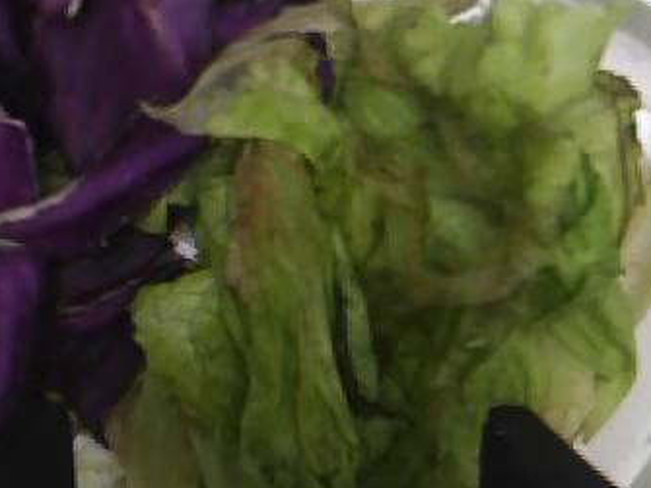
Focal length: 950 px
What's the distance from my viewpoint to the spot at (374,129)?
Depth: 154 millimeters.
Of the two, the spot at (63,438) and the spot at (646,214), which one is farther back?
The spot at (646,214), by depth.
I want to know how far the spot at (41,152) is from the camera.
Close to 154 millimeters.
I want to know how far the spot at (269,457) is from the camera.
About 147 millimeters.
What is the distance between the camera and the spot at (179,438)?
Looks like 154 millimeters.
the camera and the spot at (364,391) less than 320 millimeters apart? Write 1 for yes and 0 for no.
1
